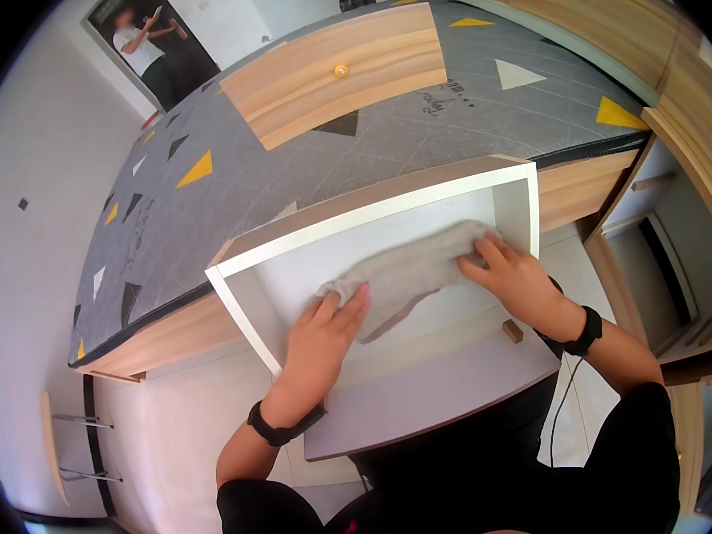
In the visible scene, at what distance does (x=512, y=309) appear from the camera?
28.7cm

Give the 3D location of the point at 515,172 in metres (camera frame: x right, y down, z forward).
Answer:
(0.167, -0.104, 0.242)

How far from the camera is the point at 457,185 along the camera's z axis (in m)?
0.24

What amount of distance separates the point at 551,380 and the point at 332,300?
426 mm

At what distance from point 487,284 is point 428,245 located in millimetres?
88

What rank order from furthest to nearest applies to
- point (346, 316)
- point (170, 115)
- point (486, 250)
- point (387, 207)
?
1. point (170, 115)
2. point (346, 316)
3. point (486, 250)
4. point (387, 207)

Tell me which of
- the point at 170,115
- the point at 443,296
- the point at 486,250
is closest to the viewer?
the point at 486,250

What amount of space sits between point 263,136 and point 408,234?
13.88 inches

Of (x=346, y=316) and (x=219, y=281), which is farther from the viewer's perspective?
(x=346, y=316)

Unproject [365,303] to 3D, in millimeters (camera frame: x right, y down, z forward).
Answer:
(12, 49, 361)

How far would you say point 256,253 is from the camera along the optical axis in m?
0.24

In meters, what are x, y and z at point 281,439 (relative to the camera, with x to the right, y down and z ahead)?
(-0.096, 0.214, 0.285)

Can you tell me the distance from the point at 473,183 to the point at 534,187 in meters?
0.09

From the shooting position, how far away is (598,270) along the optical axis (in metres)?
0.54

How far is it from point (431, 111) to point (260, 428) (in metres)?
0.54

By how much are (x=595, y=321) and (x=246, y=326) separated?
0.41 metres

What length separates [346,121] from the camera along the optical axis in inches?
18.03

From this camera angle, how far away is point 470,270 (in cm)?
30.4

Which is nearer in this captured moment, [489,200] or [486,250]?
[486,250]

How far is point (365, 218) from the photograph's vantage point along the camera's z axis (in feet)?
0.80

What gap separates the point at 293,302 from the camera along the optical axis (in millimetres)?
365

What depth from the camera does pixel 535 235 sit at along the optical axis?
27.9 cm

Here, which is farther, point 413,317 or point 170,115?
point 170,115
